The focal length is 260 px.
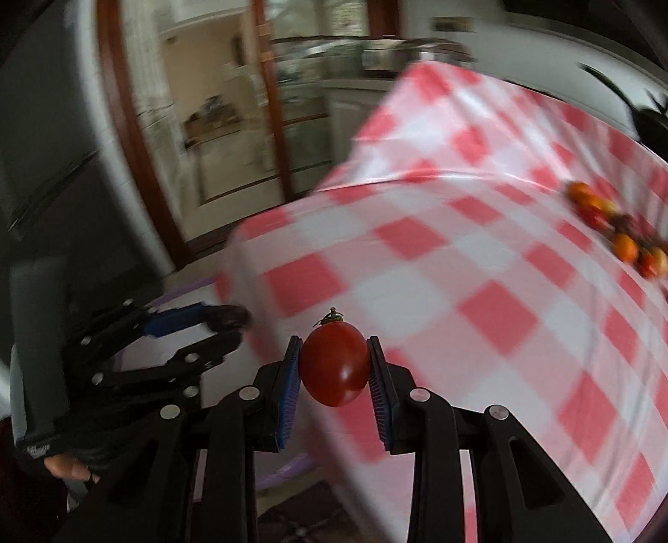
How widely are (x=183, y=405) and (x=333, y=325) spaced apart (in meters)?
0.086

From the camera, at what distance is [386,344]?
166mm

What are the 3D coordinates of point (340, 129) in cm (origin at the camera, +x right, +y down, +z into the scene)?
(3.3, -71.9, 119.9)

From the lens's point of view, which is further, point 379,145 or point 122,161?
point 122,161

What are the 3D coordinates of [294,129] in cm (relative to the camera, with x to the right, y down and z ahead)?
(-22.8, -82.3, 135.8)

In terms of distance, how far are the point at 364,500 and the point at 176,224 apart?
156.7cm

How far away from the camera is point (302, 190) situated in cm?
161.2

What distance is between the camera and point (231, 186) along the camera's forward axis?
7.002 ft

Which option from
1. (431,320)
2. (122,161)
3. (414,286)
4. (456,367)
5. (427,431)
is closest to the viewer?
(427,431)

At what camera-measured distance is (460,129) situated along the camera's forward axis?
312 millimetres

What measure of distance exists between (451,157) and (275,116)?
3.995ft

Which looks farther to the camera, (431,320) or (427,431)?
(431,320)

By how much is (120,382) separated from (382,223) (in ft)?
0.851

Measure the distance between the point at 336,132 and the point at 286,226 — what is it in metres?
1.185

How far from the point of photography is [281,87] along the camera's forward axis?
1.197 meters

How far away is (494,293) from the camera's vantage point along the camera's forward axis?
18.6 cm

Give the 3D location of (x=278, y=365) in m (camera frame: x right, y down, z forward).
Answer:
(-0.021, 0.036, 0.095)

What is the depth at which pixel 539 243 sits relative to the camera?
0.229 m

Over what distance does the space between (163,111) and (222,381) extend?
8.736 ft

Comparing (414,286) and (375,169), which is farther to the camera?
(375,169)

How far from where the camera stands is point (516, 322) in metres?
0.164

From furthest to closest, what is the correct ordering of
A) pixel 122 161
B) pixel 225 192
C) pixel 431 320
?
pixel 225 192
pixel 122 161
pixel 431 320

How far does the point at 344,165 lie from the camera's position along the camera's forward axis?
323 mm
